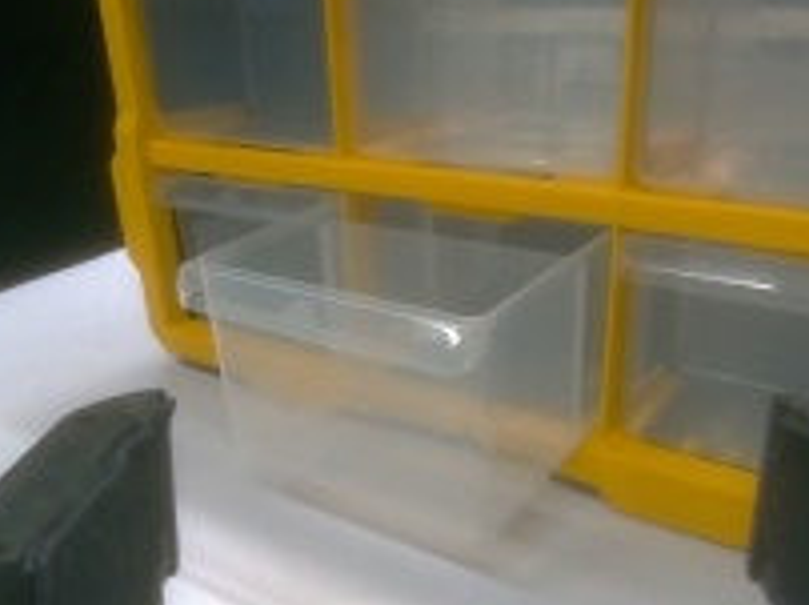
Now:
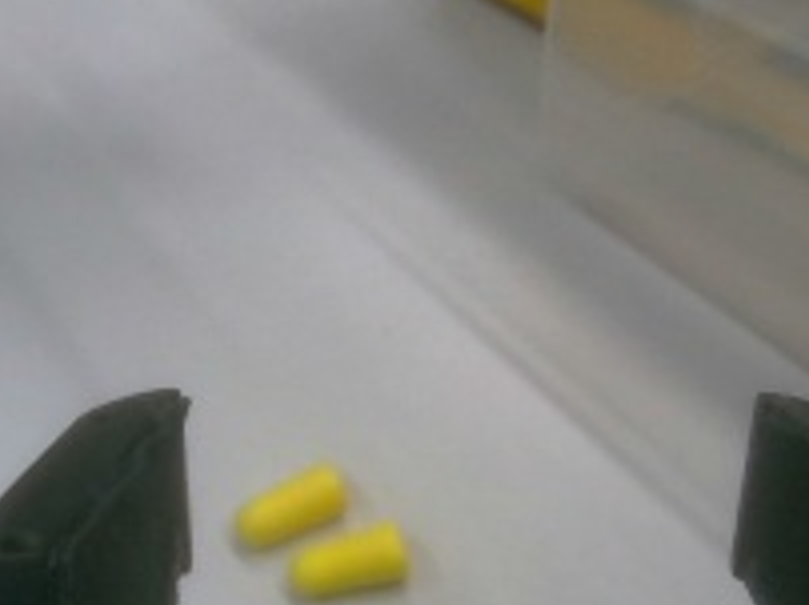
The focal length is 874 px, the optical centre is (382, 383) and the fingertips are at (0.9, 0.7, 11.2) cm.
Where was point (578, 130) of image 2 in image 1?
[262, 435]
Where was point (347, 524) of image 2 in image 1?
out of view
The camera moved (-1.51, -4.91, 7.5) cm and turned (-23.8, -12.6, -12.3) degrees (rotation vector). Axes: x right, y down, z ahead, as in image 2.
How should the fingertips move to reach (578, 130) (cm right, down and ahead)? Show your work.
Match in image 1: (262, 435)
Lens distortion: small
Without the rotation = (262, 435) rotated by (23.8, 12.6, 12.3) degrees = (487, 53)
Disparity in x = 487 - 578 = -91 px
Pixels from centre = 487 - 382 = 105 px
Depth = (focal length * move right - pixels from centre * move ahead) / disparity = (874 * (-1.51) - 105 * 7.5) / (-91) = (-1319.74 - 787.5) / (-91) = -2107.24 / (-91) = 23.2 cm
Right of the camera = (x - centre x) * depth / focal length = (578 - 382) * 23.2 / 874 = 5.2 cm
Down from the camera = (y - centre y) * depth / focal length = (130 - 383) * 23.2 / 874 = -6.7 cm
From the fingertips = (right, down, depth) - fingertips = (5.2, -6.7, 23.2) - (0.9, 0.7, 11.2) = (4.3, -7.4, 12.0) cm
Between the fingers? no
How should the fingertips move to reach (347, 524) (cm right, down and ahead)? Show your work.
Match in image 1: out of view, so can't triangulate
Estimated depth: about 19.8 cm
Right of the camera = (x - centre x) * depth / focal length = (347 - 382) * 19.8 / 874 = -0.8 cm
Down from the camera = (y - centre y) * depth / focal length = (524 - 383) * 19.8 / 874 = 3.2 cm
From the fingertips = (right, down, depth) - fingertips = (-0.8, 3.2, 19.8) - (0.9, 0.7, 11.2) = (-1.7, 2.5, 8.6) cm
Between the fingers? no
